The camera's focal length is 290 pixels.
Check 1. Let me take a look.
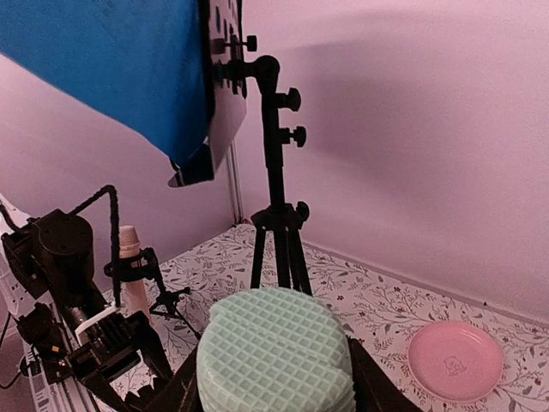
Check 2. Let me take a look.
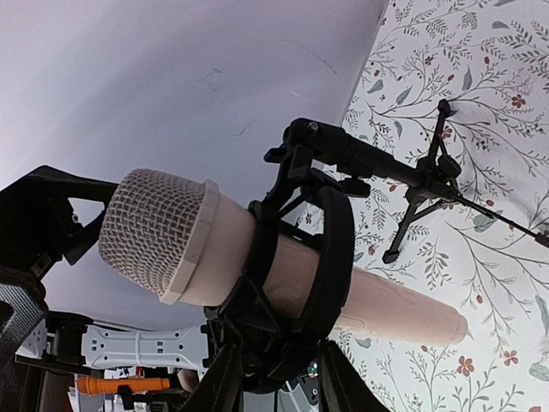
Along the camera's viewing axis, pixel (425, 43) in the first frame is 485 millimetres out.
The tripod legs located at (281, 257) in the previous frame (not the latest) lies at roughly 403 millimetres from the camera.
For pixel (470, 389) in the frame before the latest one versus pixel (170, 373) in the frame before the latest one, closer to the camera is pixel (170, 373) in the frame before the latest one.
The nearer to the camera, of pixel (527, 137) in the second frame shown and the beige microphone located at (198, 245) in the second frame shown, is the beige microphone located at (198, 245) in the second frame shown.
